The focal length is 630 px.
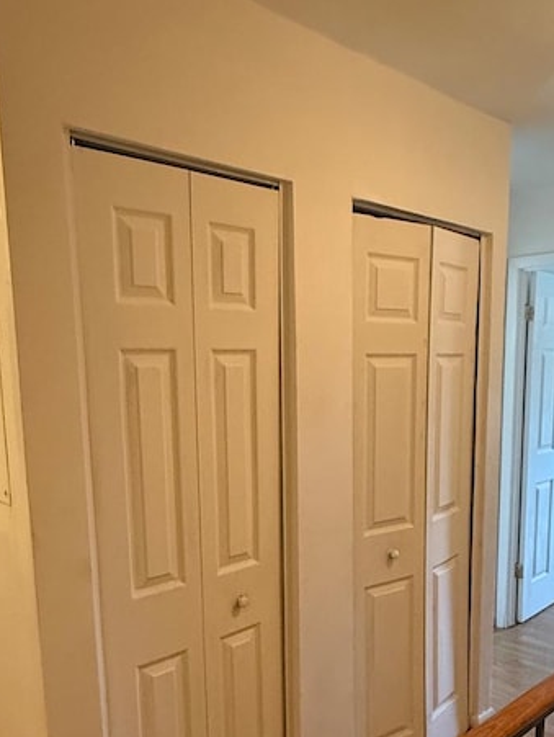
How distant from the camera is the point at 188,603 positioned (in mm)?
1627

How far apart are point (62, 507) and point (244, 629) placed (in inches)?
25.9

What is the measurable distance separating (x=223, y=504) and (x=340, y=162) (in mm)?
1020

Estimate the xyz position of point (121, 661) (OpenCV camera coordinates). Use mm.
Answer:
(-369, 706, 1513)

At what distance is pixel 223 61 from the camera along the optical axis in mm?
1679

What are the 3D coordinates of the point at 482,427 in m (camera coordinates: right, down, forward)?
(0.80, 0.23, 2.38)

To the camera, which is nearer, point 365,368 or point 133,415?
point 133,415

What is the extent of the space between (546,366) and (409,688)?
2193mm

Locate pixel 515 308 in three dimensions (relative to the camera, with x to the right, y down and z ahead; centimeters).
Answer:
(136, -34, 353)

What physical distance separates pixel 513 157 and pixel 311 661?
237 cm

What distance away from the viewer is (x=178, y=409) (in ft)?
5.33

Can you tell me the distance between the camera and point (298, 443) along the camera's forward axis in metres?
1.79

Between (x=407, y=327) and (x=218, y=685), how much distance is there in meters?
1.24

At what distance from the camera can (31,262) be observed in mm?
1388

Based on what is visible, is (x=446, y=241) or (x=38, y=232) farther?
(x=446, y=241)

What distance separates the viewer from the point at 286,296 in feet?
5.96

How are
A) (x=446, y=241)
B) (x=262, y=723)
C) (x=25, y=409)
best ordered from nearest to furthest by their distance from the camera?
(x=25, y=409) → (x=262, y=723) → (x=446, y=241)

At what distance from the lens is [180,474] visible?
1625mm

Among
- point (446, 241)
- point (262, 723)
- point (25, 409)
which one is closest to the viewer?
point (25, 409)

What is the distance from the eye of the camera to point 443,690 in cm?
225

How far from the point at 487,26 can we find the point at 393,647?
1.91m

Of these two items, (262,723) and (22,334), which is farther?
(262,723)

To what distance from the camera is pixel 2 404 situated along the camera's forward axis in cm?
145
